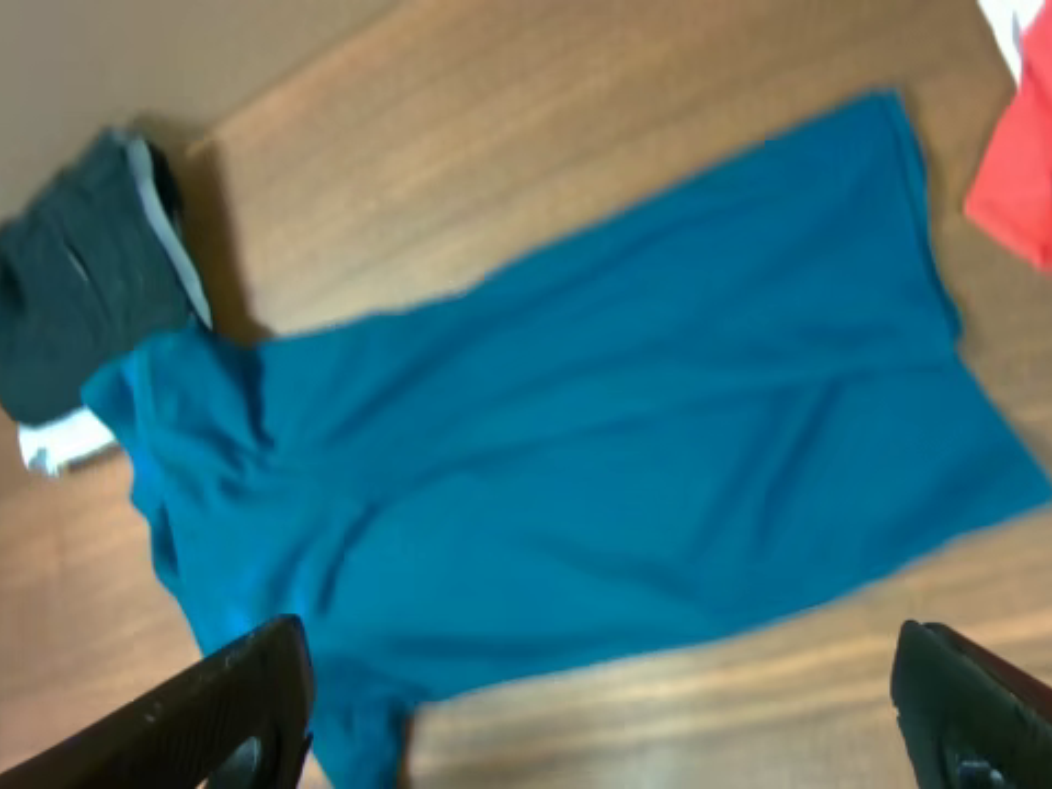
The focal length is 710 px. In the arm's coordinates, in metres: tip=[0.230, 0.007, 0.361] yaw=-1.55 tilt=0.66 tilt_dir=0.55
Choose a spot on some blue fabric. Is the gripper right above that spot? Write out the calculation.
Blue fabric: pixel (559, 472)
Where the gripper would land: (839, 527)
Gap right in the image ~ -0.194 m
Gap up in the image ~ 0.034 m
Image right, in the arm's axes = (cos(yaw), sin(yaw)) = (cos(-1.55), sin(-1.55)) = (0.021, -1.000)
Image up, in the arm's axes = (-sin(yaw), cos(yaw)) = (1.000, 0.021)
Move = gap right * image right + gap up * image up = -0.194 * (0.021, -1.000) + 0.034 * (1.000, 0.021) = (0.030, 0.195) m
Target = tip + move = (0.230, 0.007) + (0.030, 0.195) = (0.260, 0.202) m
Length of the move = sqrt(0.030**2 + 0.195**2) = 0.197 m
Lined up (within 0.02 m)? 0.197 >= 0.02, so no
